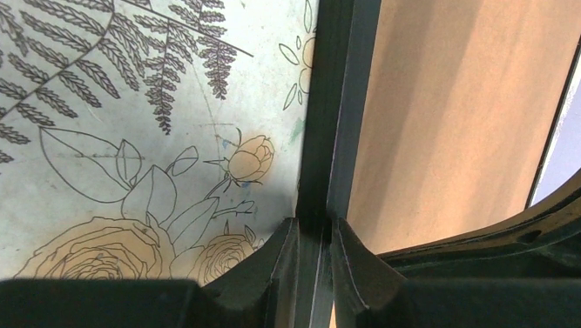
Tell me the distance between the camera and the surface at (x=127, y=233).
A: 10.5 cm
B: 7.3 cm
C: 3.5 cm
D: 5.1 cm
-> A
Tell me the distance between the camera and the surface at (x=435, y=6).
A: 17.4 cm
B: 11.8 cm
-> A
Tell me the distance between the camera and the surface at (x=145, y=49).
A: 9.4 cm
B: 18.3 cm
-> A
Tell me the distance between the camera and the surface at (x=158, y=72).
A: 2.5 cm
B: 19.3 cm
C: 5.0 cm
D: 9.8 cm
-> D
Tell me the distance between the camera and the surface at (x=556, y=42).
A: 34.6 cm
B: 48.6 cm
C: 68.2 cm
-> A
